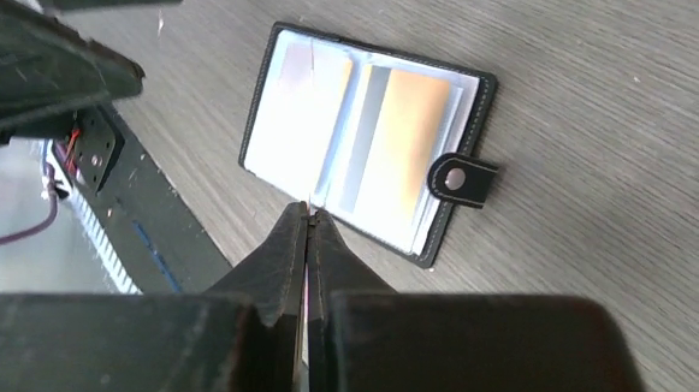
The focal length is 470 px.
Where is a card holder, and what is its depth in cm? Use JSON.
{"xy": [355, 123], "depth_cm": 26.8}
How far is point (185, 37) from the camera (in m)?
0.387
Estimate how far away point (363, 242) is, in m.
0.271
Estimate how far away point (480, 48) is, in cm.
23.1
